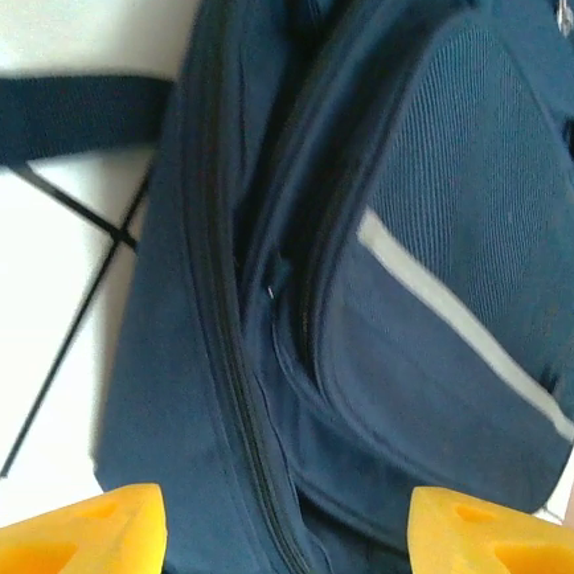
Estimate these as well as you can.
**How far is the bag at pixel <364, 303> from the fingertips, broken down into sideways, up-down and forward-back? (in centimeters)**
2.5 cm right, 0.3 cm up and 8.2 cm forward.

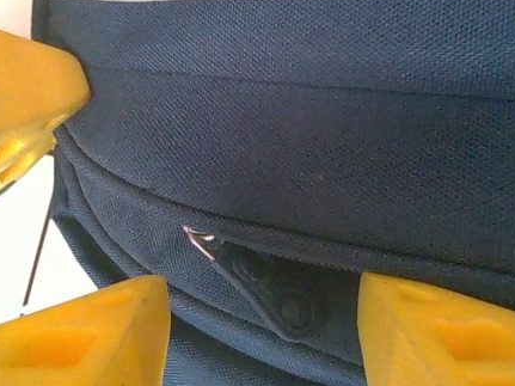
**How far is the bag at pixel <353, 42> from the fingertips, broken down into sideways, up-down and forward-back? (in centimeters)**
1.8 cm right, 4.5 cm up and 2.2 cm forward.

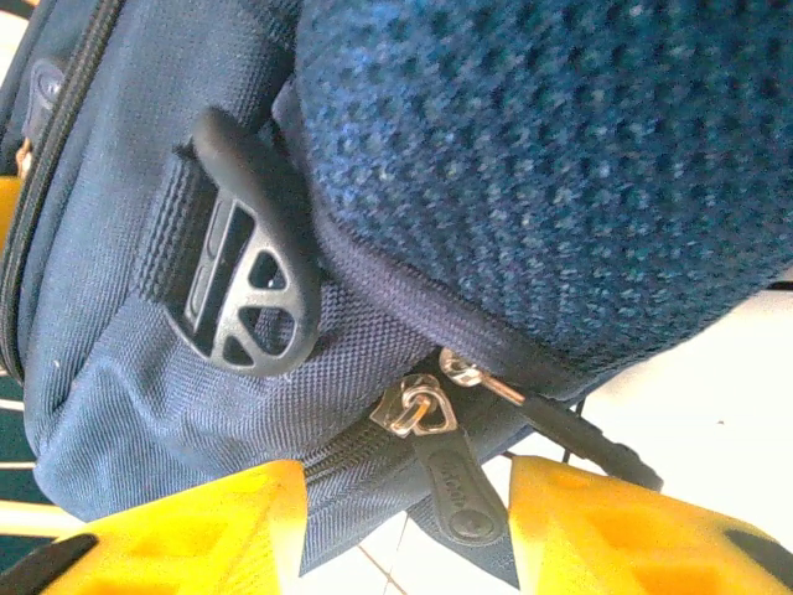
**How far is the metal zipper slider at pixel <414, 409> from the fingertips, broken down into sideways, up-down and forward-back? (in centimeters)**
0.1 cm right, 1.1 cm up and 0.8 cm forward.

